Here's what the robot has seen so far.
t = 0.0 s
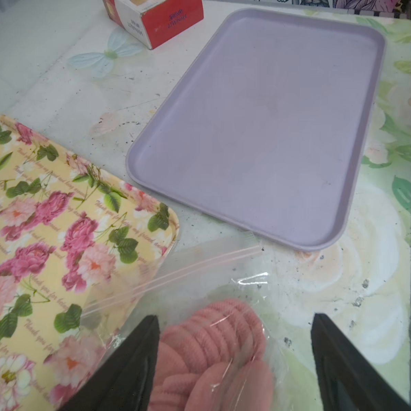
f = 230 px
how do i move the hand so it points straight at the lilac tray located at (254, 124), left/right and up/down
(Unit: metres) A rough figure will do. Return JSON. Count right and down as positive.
{"right_m": 0.02, "down_m": -0.04}
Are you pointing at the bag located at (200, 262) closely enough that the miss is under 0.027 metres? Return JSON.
{"estimate": false}
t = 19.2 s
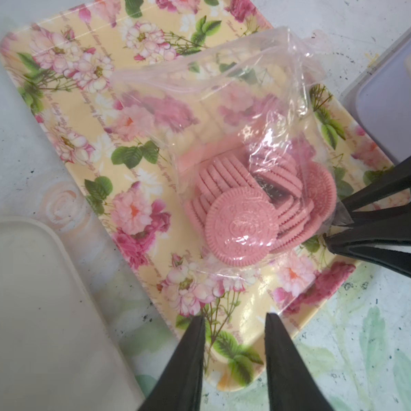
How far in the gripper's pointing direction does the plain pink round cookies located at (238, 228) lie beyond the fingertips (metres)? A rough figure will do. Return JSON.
{"estimate_m": 0.05}
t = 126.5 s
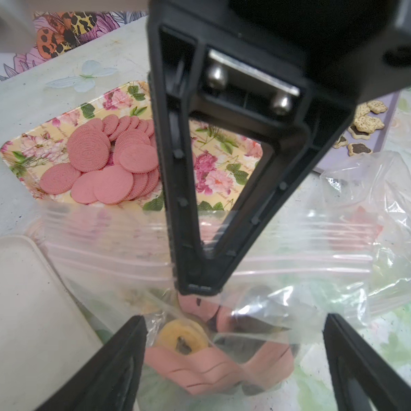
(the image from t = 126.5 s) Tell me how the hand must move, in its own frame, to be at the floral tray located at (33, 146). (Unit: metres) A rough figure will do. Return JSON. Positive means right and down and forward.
{"right_m": -0.27, "down_m": -0.01, "forward_m": 0.24}
